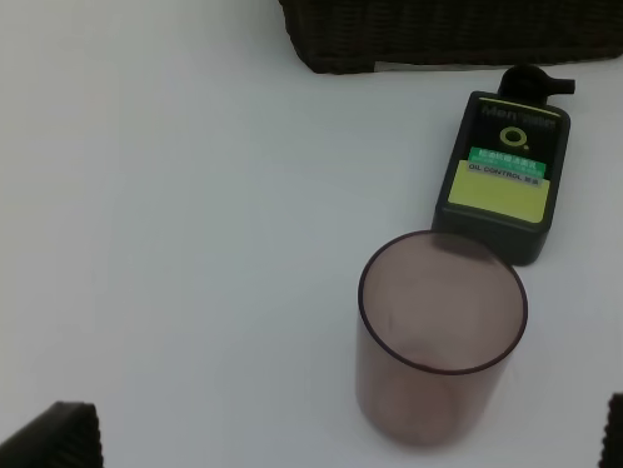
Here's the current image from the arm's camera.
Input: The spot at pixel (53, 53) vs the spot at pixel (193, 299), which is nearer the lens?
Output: the spot at pixel (193, 299)
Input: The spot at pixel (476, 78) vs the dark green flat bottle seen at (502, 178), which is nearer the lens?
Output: the dark green flat bottle seen at (502, 178)
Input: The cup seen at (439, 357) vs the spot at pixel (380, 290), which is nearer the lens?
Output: the spot at pixel (380, 290)
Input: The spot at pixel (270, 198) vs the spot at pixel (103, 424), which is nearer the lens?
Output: the spot at pixel (103, 424)
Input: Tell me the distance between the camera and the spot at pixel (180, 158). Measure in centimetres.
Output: 49.1 centimeters
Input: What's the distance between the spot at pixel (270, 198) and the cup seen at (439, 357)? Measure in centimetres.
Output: 14.9 centimeters
